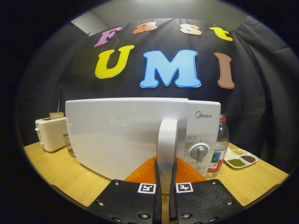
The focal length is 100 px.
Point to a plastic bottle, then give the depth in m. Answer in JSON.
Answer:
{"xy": [220, 143], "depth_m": 0.188}

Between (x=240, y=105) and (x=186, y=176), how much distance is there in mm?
675

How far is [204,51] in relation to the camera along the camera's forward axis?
19.06 inches

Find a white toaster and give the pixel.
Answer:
(50,133)

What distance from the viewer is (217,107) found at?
157mm

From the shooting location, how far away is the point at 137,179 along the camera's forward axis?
0.252 feet

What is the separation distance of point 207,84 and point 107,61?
2.293ft

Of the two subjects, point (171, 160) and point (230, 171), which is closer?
point (171, 160)

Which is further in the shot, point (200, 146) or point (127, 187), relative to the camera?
point (200, 146)

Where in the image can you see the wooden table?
[57,171]

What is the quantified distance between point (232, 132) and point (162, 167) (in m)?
0.648

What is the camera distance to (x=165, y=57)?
0.535 m

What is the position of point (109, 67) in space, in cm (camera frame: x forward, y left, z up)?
(61.8, 29.9, 35.6)

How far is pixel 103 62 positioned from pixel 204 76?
2.322 feet

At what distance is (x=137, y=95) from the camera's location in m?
0.578

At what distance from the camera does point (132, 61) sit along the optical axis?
23.06 inches

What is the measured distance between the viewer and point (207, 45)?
47.9cm

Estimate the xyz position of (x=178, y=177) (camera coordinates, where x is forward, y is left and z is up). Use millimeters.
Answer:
(77, -25, -74)

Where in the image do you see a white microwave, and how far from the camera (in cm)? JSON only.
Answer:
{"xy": [203, 131], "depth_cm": 16.5}

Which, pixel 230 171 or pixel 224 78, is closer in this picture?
pixel 230 171

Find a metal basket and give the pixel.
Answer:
[69, 145]

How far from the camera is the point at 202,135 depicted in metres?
0.166
